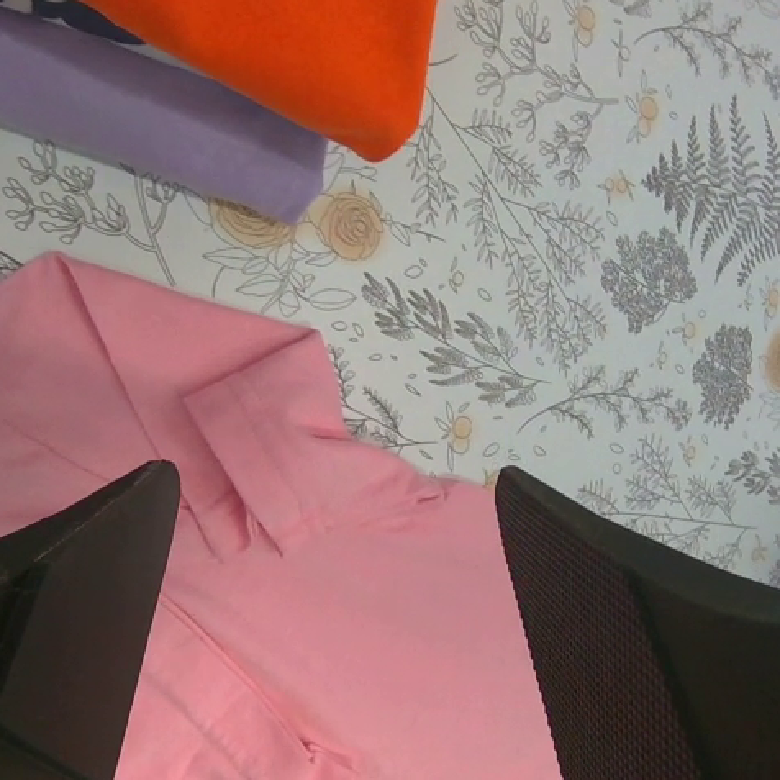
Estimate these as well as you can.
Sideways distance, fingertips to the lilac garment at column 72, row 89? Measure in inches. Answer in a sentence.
The arm's lateral step to align the jaws with the lilac garment at column 72, row 89 is 3.0 inches to the left.

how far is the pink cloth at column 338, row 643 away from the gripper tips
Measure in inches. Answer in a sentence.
From the end effector fingertips to the pink cloth at column 338, row 643 it is 6.1 inches.

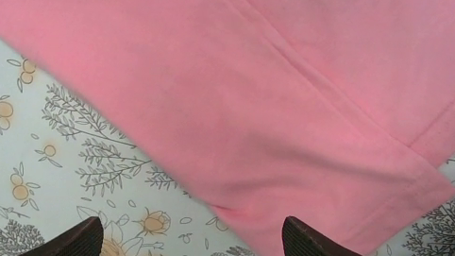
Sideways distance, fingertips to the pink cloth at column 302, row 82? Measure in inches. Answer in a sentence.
The arm's lateral step to align the jaws with the pink cloth at column 302, row 82 is 2.6 inches to the right.

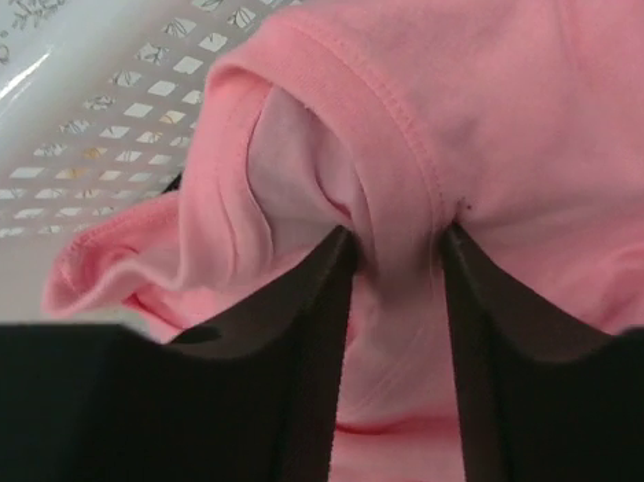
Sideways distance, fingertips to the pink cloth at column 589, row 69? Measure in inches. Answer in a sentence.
The arm's lateral step to align the jaws with the pink cloth at column 589, row 69 is 1.9 inches to the right.

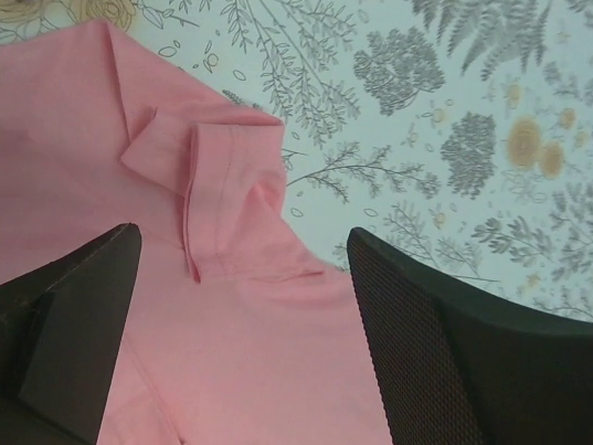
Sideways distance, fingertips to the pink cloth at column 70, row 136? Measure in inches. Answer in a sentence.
The arm's lateral step to align the jaws with the pink cloth at column 70, row 136 is 3.1 inches to the left.

